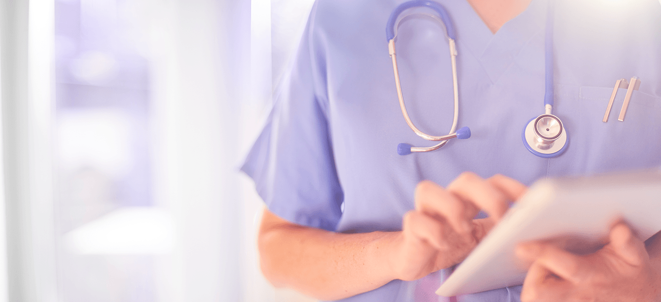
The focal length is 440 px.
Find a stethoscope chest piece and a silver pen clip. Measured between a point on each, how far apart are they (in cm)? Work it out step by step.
Stethoscope chest piece: pixel (545, 136), depth ~ 39.9 cm
Silver pen clip: pixel (613, 96), depth ~ 41.1 cm
Gap in the image plane ~ 7.9 cm
Depth gap = 41.1 - 39.9 = 1.2 cm
Distance = sqrt(gap in the image plane**2 + depth gap**2) = sqrt(7.9**2 + 1.2**2) = 8.0 cm
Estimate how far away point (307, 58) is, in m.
0.461
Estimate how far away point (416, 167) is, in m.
0.420
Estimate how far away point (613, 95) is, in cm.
41.2
